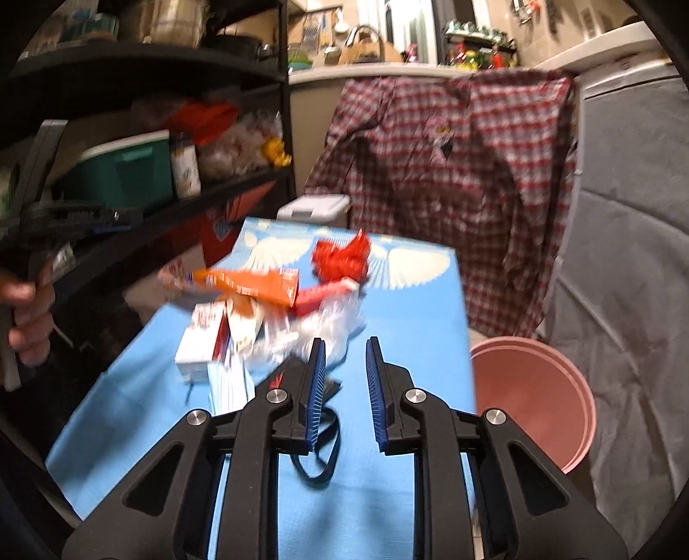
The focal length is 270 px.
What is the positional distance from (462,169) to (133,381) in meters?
0.850

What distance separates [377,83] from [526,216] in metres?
0.637

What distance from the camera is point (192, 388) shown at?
252 millimetres

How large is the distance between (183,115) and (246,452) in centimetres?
71.2

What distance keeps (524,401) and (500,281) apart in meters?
0.392

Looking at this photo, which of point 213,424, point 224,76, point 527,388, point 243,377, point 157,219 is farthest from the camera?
point 224,76

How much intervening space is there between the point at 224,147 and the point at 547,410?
3.321ft

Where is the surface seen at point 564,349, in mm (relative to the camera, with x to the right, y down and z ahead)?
(422, 127, 364)

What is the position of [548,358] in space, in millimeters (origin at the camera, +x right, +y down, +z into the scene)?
(341, 126, 331)

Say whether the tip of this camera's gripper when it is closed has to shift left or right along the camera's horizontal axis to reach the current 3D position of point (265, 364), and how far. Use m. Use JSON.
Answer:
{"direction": "left", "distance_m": 0.089}

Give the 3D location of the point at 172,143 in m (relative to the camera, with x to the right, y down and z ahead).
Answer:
(-0.377, -0.304, 0.429)

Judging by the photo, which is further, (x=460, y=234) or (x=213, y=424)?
(x=460, y=234)

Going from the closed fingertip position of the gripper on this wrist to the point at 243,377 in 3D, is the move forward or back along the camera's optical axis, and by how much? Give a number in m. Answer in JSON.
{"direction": "forward", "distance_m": 0.106}

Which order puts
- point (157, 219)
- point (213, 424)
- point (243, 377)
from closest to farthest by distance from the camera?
point (213, 424), point (243, 377), point (157, 219)

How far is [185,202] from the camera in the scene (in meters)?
0.473

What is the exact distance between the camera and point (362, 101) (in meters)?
0.724

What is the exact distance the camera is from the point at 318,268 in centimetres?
44.7

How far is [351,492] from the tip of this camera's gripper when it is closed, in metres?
0.136

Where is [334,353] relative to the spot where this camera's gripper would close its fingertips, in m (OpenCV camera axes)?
(-0.012, 0.040, 0.151)

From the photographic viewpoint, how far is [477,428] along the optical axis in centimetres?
6.2

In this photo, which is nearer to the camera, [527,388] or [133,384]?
[133,384]

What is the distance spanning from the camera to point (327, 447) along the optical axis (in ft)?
0.646

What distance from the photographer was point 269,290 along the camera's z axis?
34.7 centimetres

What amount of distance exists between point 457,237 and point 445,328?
1.589 ft

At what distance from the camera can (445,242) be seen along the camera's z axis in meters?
0.780

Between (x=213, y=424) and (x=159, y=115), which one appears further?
(x=159, y=115)

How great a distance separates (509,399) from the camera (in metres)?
0.394
